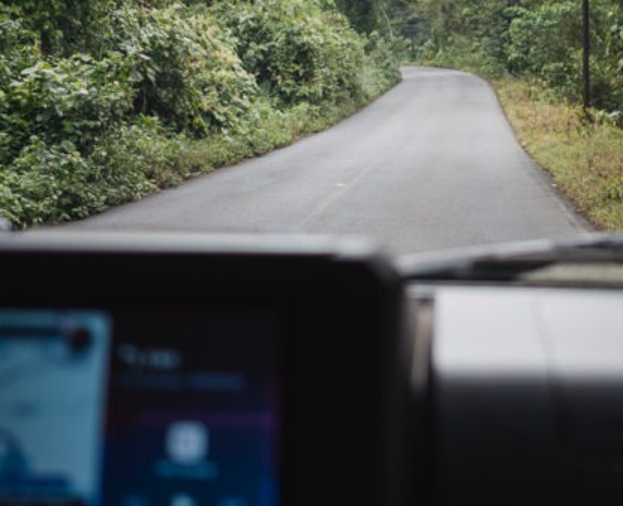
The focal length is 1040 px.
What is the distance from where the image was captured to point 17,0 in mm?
18434

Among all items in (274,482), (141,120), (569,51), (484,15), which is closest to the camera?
(274,482)

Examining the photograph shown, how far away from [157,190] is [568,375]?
14.5 m

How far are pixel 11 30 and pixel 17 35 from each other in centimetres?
17

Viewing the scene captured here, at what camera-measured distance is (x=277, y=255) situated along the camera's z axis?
1.42 metres

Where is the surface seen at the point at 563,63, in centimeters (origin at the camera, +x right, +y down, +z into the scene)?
(897, -673, 3598)

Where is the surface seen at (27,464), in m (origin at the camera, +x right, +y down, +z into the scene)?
(-0.38, 0.29, 1.48)

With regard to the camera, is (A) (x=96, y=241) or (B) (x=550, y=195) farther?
(B) (x=550, y=195)

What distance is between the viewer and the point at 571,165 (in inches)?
728

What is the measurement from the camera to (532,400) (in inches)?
61.6

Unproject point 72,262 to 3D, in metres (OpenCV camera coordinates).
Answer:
(-0.33, 0.01, 1.47)

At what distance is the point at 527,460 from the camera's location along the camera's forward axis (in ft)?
5.05

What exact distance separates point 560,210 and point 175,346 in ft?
41.1

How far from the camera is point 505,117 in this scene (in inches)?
1288

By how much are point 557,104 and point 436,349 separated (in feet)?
113

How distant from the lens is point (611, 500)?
5.00ft

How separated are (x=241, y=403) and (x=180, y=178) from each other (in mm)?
15842

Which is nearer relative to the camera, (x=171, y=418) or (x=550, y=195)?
(x=171, y=418)

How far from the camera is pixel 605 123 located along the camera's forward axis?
24.9 metres

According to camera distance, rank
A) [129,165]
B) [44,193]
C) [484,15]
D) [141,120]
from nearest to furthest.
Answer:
1. [44,193]
2. [129,165]
3. [141,120]
4. [484,15]

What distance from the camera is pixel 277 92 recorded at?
31.9 m

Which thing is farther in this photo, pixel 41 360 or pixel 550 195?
pixel 550 195

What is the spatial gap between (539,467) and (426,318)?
39cm
